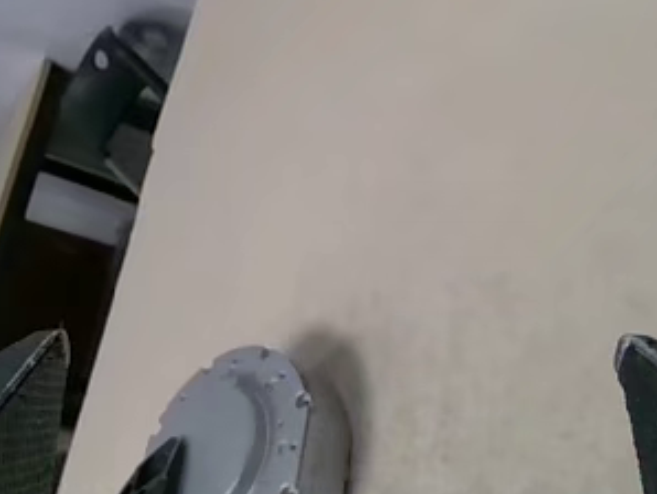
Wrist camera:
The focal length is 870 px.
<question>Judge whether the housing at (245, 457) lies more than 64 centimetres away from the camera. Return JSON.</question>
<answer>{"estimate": false}</answer>
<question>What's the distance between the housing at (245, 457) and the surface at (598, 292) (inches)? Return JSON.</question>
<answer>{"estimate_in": 5.5}</answer>
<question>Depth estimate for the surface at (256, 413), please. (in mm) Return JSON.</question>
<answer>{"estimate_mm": 323}</answer>
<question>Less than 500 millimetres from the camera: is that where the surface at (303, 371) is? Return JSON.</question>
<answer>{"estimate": true}</answer>
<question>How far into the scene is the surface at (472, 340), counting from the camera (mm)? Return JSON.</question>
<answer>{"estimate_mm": 280}</answer>
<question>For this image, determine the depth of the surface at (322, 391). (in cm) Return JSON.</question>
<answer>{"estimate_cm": 32.8}</answer>
